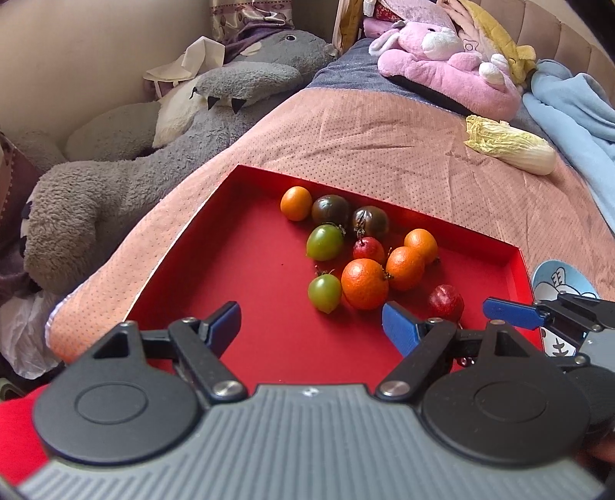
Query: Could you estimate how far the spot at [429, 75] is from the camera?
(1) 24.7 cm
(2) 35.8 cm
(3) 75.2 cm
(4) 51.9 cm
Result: 4
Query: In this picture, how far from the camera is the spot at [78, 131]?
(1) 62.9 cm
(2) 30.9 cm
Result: 1
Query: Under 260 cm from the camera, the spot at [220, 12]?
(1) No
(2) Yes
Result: 2
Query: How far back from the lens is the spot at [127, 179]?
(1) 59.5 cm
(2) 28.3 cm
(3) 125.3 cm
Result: 1
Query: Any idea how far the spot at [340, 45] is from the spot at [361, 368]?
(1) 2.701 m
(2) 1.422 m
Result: 2
